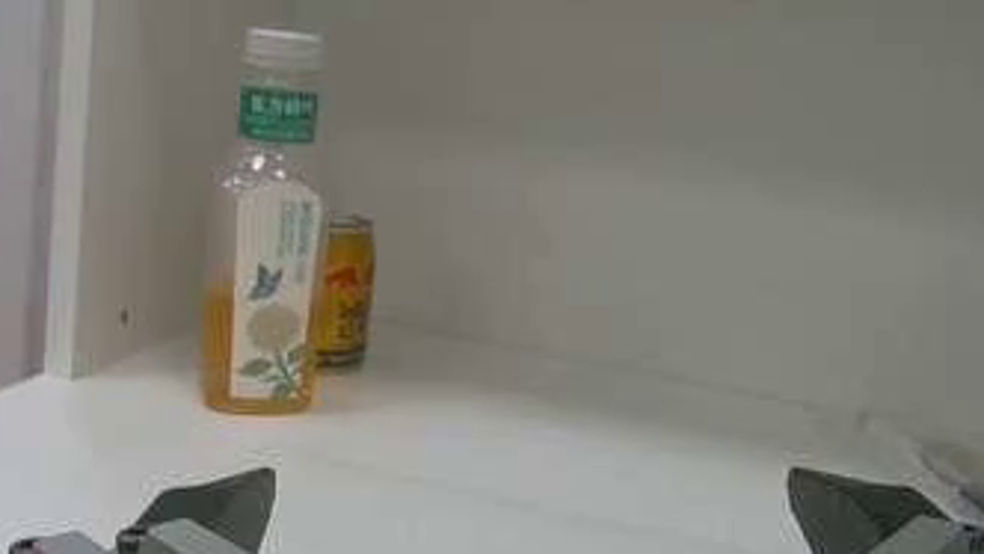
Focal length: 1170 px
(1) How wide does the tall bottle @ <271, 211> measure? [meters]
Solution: Something like 0.057 meters.
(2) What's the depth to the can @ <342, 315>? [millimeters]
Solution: 702 millimeters from the camera.
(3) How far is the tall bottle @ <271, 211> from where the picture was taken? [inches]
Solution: About 23.7 inches.
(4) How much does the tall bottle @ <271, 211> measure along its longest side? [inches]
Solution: Approximately 7.9 inches.
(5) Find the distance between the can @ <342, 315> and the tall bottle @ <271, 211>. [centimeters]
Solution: Straight line: 12.0 centimeters.
